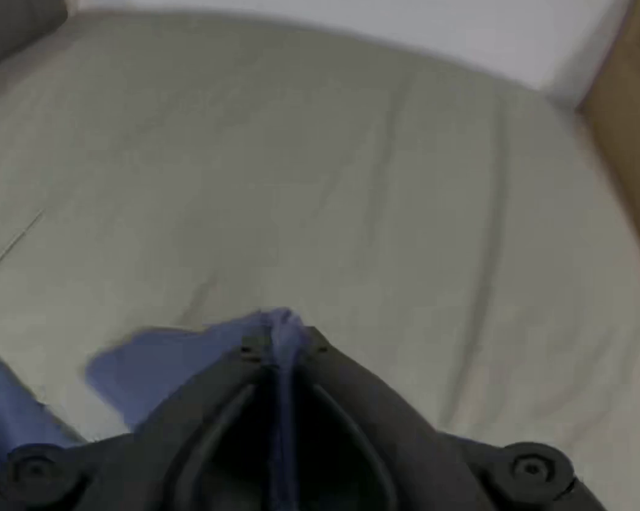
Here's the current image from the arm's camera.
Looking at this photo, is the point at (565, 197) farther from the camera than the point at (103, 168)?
Yep.
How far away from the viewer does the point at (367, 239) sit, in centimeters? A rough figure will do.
37 cm.
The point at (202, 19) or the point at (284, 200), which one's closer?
The point at (284, 200).
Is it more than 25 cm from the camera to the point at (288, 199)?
Yep.
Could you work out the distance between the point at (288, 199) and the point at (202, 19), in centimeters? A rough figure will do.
61 cm.
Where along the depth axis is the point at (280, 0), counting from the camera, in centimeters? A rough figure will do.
66 cm.
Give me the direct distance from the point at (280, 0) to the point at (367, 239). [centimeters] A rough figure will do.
66 cm.
